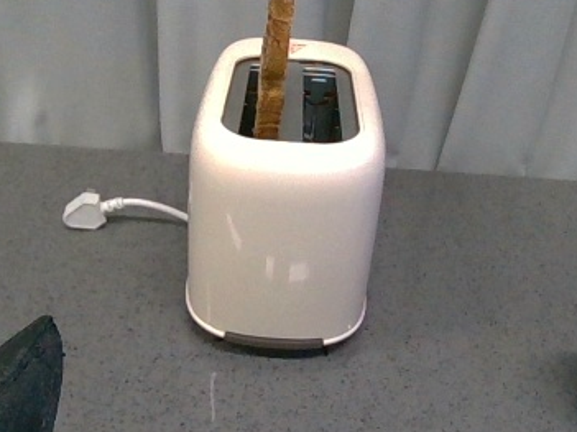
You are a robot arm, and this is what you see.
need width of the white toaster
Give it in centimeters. ~12.4 cm
